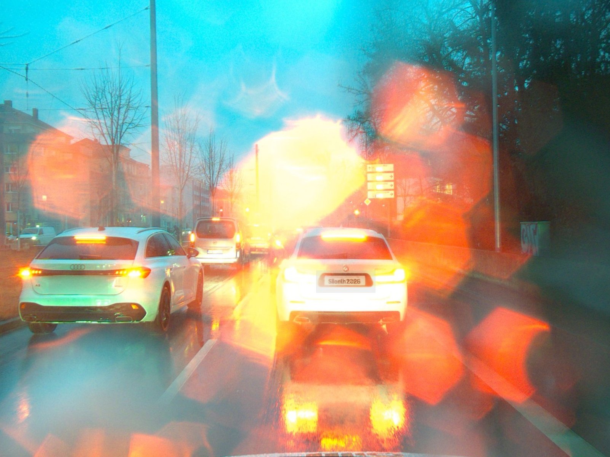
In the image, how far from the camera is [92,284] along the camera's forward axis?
7.67m

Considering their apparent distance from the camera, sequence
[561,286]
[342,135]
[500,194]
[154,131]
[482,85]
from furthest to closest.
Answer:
[342,135] → [154,131] → [482,85] → [500,194] → [561,286]

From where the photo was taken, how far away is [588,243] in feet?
44.4

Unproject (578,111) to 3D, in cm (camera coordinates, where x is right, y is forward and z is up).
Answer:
(525, 1168, 214)

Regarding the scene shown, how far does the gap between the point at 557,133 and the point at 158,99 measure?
1634 centimetres

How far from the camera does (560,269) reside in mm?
11453

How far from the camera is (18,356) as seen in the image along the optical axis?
24.4 ft

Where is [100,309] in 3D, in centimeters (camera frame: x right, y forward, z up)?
(-251, 762, -95)

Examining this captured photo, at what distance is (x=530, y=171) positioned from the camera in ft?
45.2

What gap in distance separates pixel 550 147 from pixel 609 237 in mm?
2185

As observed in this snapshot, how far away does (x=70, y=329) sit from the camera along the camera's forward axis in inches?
297

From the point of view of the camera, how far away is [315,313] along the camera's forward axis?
7.72m

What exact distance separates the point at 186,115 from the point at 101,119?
1054 cm

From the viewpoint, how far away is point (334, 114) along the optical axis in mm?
40504

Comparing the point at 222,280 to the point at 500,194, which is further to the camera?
the point at 222,280

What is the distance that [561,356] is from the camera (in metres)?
11.3

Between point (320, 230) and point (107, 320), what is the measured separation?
115 inches

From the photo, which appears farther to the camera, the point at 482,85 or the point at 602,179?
the point at 482,85

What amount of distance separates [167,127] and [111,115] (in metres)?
10.5

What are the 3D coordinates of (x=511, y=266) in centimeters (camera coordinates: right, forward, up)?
(481, 1422, -85)

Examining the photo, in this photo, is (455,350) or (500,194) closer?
(455,350)

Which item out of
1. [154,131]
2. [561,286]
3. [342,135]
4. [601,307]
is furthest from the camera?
[342,135]

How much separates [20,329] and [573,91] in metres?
10.2
